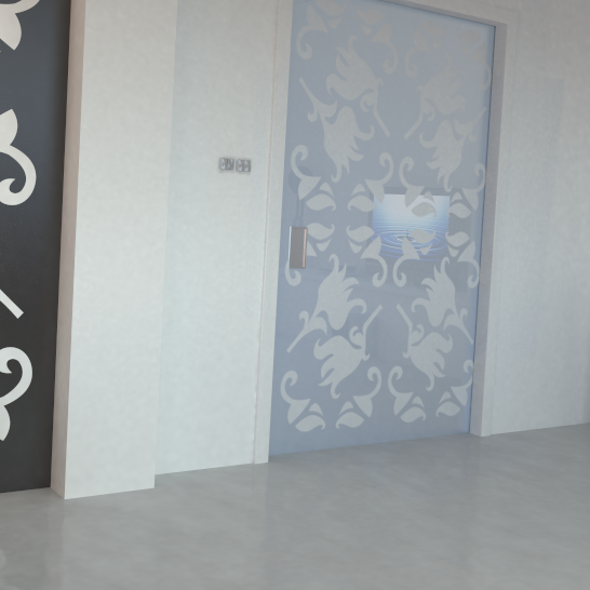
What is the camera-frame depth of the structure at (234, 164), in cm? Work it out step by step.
Edge pixels: (218, 164), (251, 165)
True size across the view ~ 15.9 cm
Size in the image = sqrt((251 - 218)**2 + (165 - 164)**2) = 33 px
Focal length ~ 960 px
Depth = focal length * true size / size in the image = 960 * 15.9 / 33 = 462.5 cm
